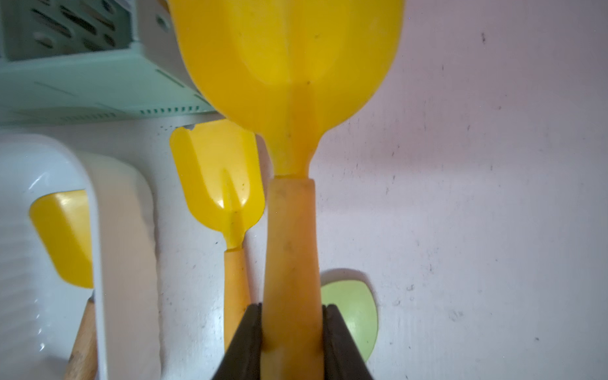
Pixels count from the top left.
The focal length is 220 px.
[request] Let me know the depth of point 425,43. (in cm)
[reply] 17.5
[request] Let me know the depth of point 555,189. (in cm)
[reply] 16.9
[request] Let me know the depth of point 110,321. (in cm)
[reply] 15.3
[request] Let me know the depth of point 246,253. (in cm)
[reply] 19.4
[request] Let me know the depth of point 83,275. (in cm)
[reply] 18.8
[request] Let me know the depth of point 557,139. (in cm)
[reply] 16.8
